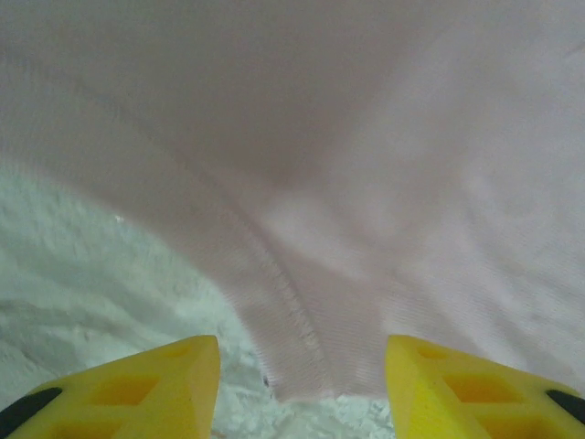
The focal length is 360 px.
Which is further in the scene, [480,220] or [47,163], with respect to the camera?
[480,220]

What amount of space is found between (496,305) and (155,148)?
159 mm

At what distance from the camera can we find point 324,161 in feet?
0.424

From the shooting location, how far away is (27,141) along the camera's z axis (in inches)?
4.55

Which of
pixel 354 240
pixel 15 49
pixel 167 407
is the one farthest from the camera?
pixel 354 240

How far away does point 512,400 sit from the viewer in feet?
0.205

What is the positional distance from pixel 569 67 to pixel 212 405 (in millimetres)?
159

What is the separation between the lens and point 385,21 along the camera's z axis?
0.114 metres

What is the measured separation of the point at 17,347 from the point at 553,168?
0.227 m

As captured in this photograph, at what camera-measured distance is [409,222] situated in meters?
0.142

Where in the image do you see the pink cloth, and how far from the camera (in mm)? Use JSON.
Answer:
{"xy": [320, 302], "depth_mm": 152}

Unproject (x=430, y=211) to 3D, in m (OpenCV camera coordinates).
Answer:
(0.053, -0.003, 0.142)

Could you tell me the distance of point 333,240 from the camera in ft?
0.465

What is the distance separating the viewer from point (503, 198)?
143mm

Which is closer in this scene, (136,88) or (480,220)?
(136,88)

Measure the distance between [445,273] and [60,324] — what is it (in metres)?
0.160

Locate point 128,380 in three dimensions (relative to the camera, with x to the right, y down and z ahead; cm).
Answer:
(-3.3, 3.2, 7.0)

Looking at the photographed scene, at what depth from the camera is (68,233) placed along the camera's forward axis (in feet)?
0.422
